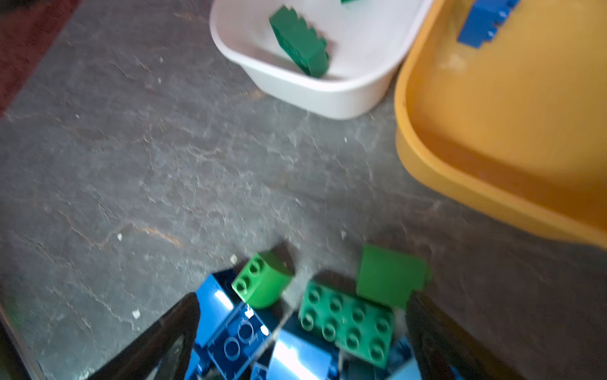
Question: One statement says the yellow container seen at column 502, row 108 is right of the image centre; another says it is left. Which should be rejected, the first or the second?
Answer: The second.

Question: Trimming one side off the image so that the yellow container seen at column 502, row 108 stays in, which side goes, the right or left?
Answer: Left.

